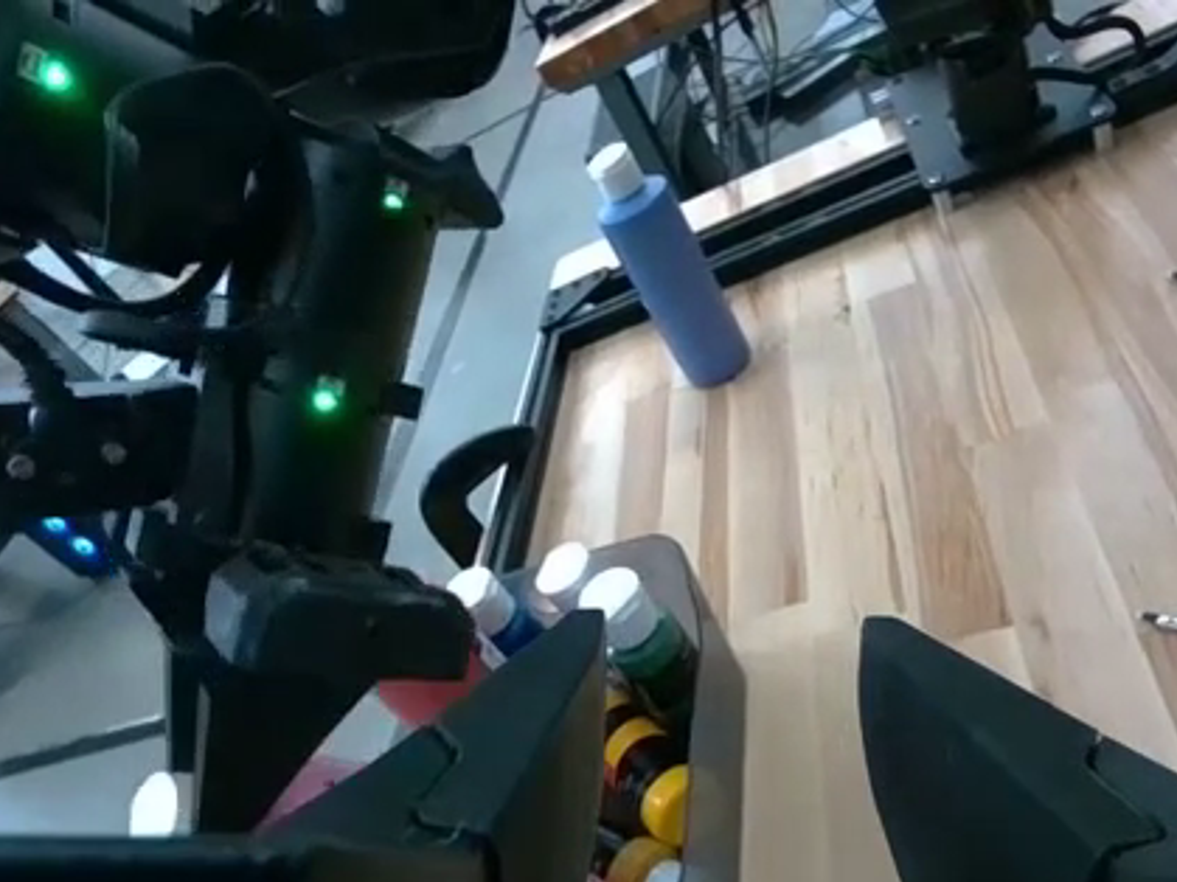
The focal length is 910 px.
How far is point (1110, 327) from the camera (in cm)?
48.4
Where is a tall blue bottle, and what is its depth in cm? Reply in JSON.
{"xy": [644, 226], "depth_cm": 55.1}
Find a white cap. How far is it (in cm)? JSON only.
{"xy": [627, 627], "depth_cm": 36.0}
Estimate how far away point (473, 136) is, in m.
4.774
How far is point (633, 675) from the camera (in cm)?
37.3
